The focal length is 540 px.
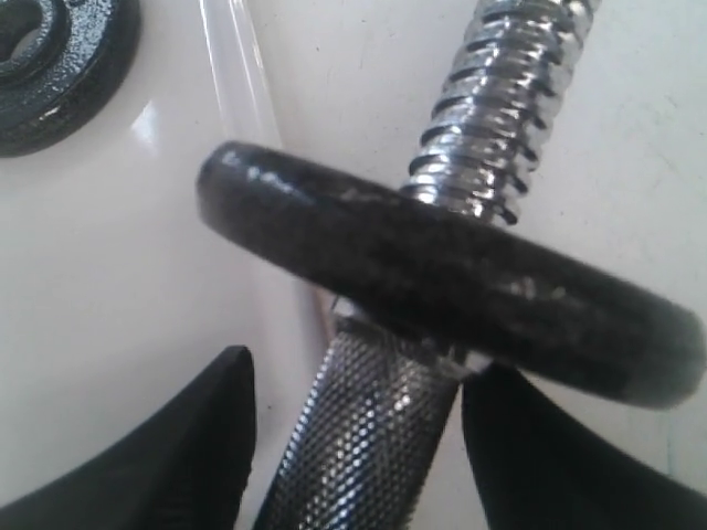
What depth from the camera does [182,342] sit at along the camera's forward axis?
166mm

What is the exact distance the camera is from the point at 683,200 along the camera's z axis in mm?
150

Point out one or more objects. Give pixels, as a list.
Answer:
- bar [377, 442]
- plate [442, 275]

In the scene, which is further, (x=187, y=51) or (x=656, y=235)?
(x=187, y=51)

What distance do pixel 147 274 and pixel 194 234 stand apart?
2.0cm

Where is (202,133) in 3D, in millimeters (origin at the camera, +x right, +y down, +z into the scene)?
(-50, -36, 184)

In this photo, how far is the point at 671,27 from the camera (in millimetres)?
161

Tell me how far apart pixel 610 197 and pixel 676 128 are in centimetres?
2.6

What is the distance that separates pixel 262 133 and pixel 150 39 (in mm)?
63

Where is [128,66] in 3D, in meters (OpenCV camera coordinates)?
(-0.079, -0.062, 0.195)

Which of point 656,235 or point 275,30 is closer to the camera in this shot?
point 656,235

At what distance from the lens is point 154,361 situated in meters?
0.167

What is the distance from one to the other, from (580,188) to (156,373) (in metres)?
0.138

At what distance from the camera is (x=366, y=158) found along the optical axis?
0.564 ft

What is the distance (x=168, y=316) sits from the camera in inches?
6.67

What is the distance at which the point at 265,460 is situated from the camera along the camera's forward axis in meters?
0.152

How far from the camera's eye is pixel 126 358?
0.169m
